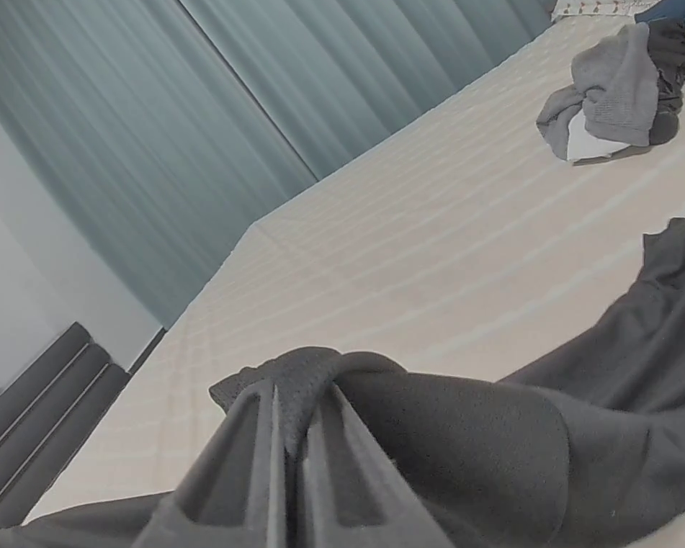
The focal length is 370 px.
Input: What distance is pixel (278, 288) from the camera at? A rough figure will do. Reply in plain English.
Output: 3ft from the camera.
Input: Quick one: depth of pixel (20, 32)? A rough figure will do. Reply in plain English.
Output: 5ft from the camera.
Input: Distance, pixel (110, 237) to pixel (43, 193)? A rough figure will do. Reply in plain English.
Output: ~2ft
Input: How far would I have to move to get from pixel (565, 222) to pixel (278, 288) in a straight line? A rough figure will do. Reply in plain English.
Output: 2ft
